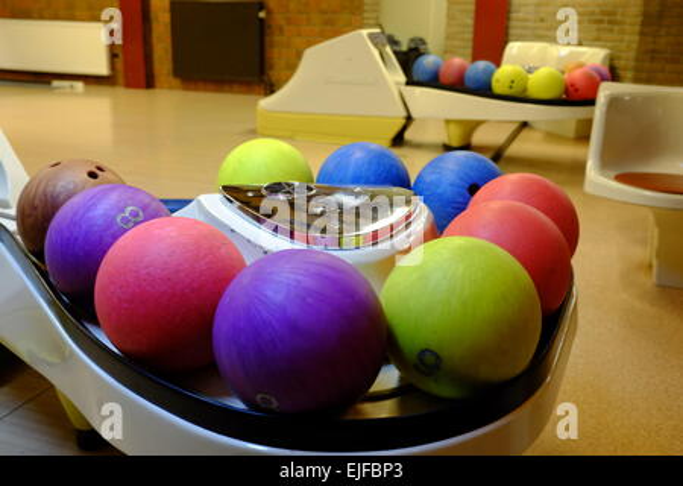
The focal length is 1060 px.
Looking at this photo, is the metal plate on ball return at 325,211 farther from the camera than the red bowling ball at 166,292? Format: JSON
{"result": true}
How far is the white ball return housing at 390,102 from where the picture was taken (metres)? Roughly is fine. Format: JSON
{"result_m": 4.7}
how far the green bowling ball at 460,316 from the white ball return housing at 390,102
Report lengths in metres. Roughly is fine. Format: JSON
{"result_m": 3.4}
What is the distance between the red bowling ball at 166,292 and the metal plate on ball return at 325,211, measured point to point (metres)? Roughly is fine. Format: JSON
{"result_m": 0.4}
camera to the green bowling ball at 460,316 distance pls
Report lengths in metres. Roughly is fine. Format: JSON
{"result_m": 1.4}
